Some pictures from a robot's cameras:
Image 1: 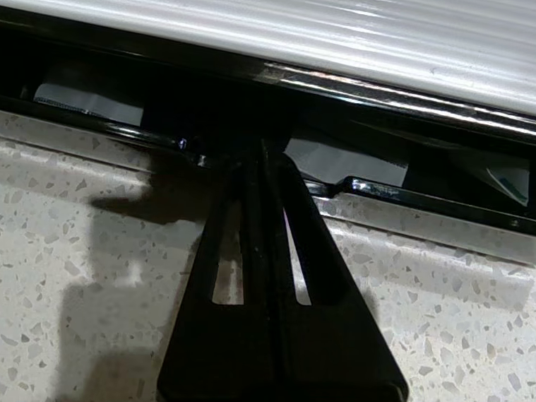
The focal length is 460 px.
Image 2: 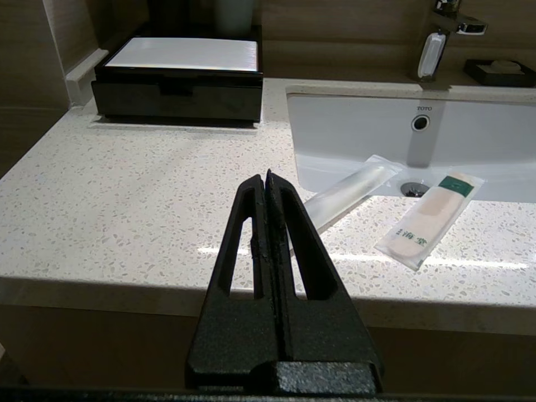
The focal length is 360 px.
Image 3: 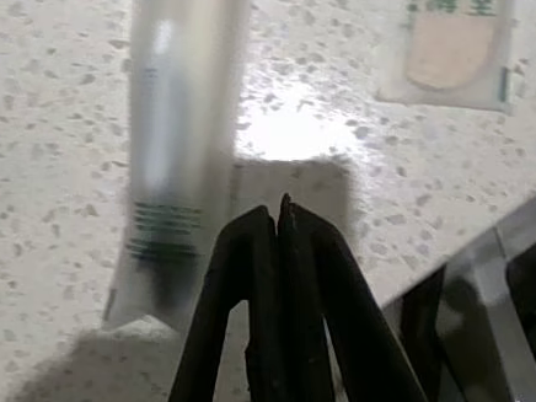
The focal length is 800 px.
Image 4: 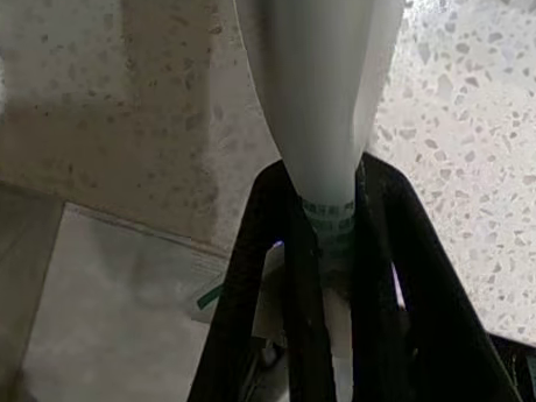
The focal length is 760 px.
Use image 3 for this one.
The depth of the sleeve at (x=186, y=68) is two hundred forty-seven millimetres.
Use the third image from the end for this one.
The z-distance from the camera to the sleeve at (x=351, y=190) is three hundred seventy-two millimetres.
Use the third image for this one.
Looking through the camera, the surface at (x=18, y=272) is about two hundred forty-nine millimetres away.
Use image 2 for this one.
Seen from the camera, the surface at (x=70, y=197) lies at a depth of three hundred forty-two millimetres.
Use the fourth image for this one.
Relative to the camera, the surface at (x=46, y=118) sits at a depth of two hundred sixty-five millimetres.
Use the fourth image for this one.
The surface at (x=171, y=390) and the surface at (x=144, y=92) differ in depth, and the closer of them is the surface at (x=144, y=92).
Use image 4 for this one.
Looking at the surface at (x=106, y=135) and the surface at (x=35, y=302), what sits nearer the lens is the surface at (x=106, y=135).
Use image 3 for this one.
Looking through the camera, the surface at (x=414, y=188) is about two hundred forty-nine millimetres away.
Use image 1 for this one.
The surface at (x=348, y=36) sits one hundred twenty-one millimetres from the camera.
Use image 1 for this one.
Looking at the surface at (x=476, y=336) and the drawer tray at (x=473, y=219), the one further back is the surface at (x=476, y=336).
